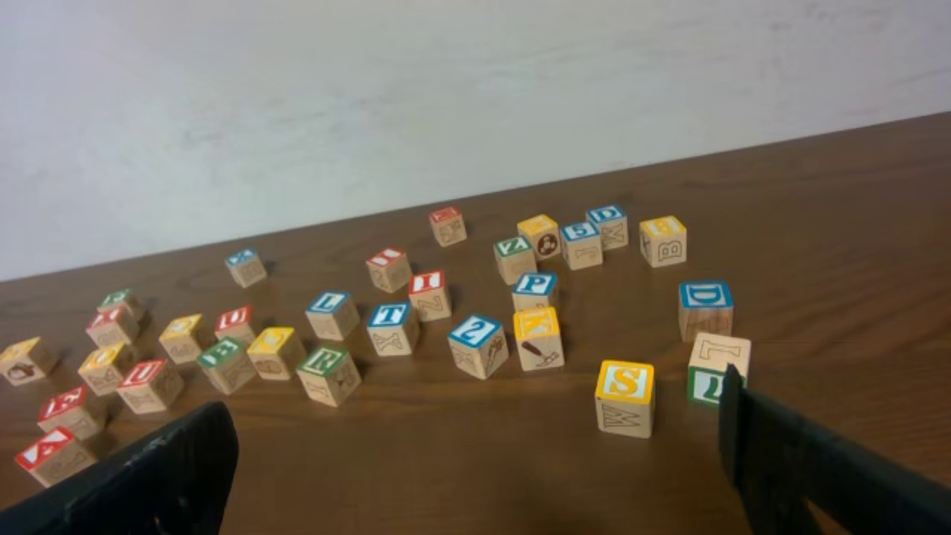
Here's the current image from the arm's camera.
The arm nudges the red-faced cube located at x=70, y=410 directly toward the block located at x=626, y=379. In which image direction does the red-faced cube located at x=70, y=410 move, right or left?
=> right
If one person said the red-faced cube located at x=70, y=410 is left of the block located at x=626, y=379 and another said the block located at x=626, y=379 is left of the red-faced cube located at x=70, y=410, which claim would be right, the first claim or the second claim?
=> the first claim
